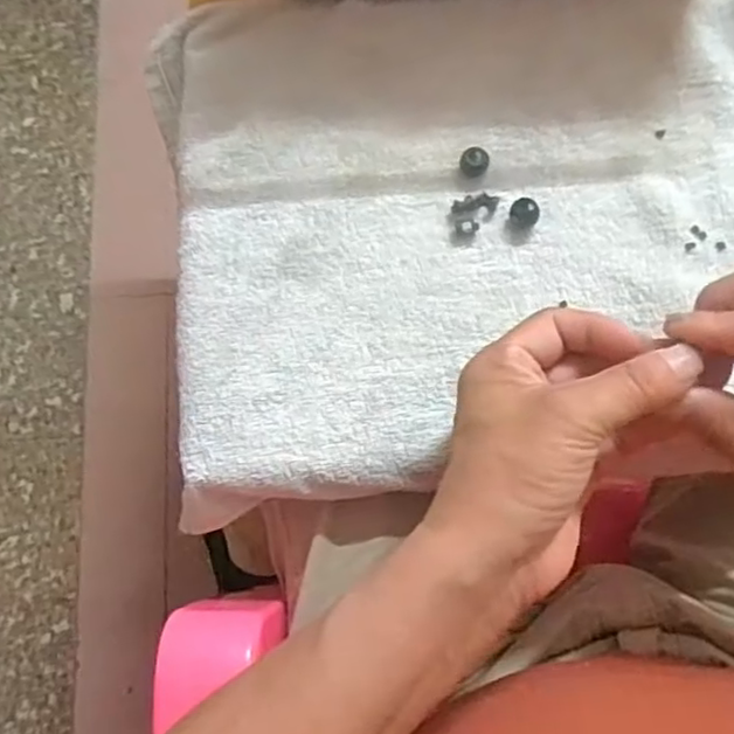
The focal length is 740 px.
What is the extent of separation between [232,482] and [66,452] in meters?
0.600

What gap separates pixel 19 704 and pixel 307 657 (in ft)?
2.256

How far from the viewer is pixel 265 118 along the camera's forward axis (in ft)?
1.411

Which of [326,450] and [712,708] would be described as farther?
[326,450]

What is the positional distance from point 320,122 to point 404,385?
164 mm

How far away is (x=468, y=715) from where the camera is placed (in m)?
0.321

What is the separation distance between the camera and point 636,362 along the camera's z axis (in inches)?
11.72

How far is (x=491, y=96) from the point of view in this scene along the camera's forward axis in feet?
1.388

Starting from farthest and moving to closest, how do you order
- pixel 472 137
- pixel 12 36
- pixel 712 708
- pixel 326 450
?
1. pixel 12 36
2. pixel 472 137
3. pixel 326 450
4. pixel 712 708

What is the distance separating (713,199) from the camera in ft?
1.324

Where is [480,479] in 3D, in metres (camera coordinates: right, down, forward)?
(0.043, 0.043, 0.282)

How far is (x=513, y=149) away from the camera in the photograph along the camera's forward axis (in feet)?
1.363

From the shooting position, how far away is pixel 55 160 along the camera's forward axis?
1.010 metres

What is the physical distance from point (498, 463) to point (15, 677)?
761 mm

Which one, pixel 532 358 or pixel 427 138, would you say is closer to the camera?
pixel 532 358

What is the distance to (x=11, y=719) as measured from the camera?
808 millimetres

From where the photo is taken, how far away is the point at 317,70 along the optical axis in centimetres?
44.0

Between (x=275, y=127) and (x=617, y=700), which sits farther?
(x=275, y=127)

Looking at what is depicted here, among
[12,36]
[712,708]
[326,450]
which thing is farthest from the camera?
[12,36]

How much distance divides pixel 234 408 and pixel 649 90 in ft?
0.956

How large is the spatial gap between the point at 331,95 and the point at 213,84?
0.070 metres

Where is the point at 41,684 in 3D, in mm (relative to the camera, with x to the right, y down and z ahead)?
(-359, 350, 819)

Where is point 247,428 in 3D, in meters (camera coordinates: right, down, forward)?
(-0.061, 0.031, 0.378)
